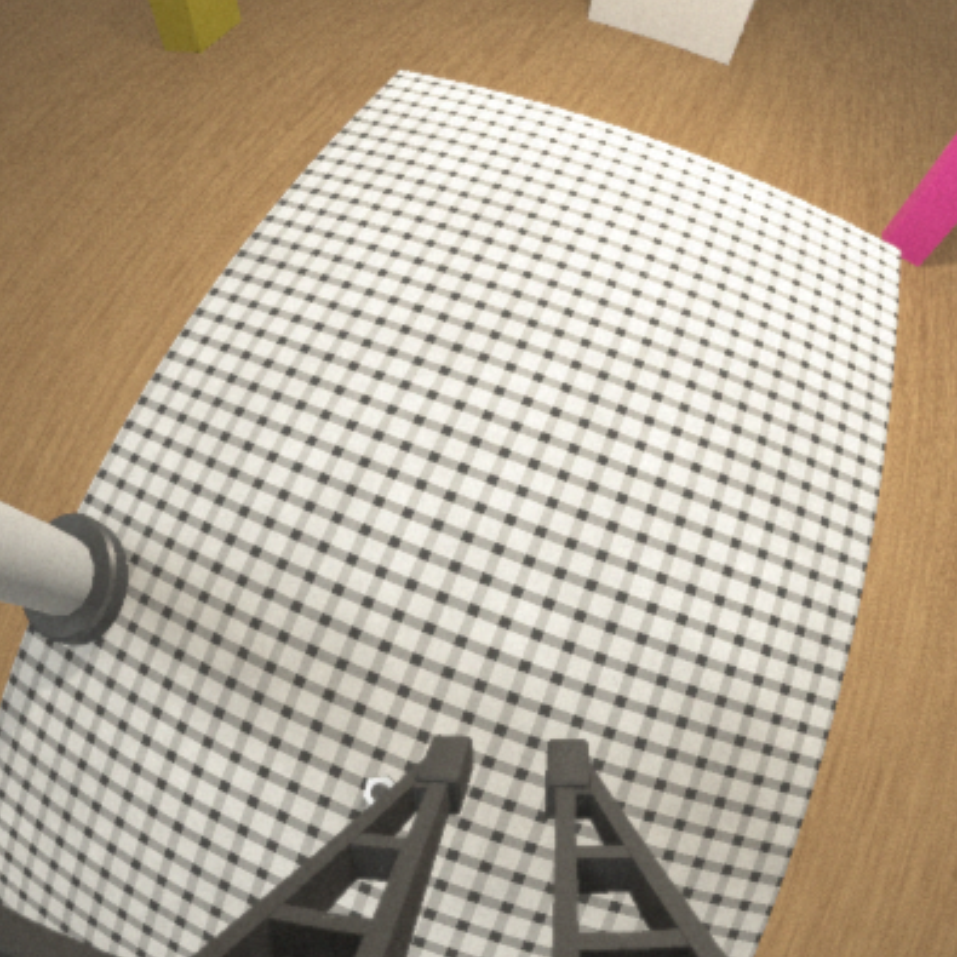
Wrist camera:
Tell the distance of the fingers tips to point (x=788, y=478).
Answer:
roughly 37.3 centimetres
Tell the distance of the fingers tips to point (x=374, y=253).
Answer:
roughly 44.5 centimetres
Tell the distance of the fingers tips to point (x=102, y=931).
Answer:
roughly 41.3 centimetres
